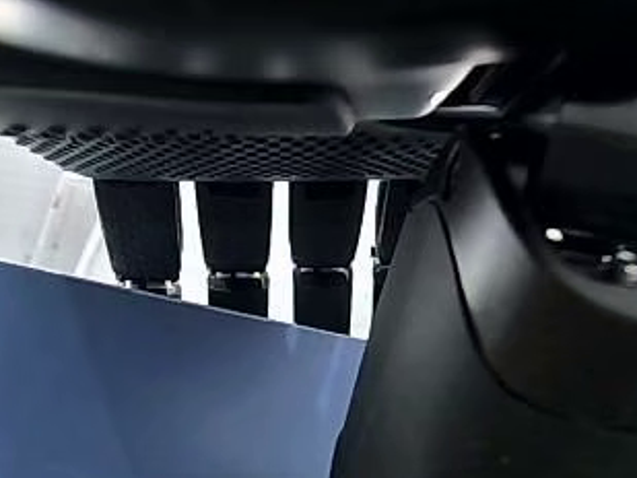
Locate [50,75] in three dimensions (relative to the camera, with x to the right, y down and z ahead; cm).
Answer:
(-2.6, -1.6, 6.2)

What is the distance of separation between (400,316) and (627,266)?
0.081 feet

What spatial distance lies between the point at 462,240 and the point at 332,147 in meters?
0.03

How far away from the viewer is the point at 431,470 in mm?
72

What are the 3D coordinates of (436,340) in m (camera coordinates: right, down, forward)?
(0.013, 0.012, 0.071)

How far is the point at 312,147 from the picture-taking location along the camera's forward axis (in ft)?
0.30

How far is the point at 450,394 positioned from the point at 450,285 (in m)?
0.01

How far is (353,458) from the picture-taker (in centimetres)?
8.5

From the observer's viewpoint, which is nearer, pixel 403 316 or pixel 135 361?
pixel 403 316

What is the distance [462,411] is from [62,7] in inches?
2.24

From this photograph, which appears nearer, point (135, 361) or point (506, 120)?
point (506, 120)

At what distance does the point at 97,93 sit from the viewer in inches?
2.50

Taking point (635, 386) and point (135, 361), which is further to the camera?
point (135, 361)

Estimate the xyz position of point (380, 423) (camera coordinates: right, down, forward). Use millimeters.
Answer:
(8, 24, 80)

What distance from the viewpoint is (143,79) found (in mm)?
62

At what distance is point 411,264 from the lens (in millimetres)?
75

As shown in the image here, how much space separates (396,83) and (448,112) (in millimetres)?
12

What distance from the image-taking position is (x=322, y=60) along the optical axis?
60 mm

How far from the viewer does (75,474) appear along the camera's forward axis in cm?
9.4

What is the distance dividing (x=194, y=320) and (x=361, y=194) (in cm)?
4.0

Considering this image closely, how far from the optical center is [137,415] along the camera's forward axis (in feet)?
0.34
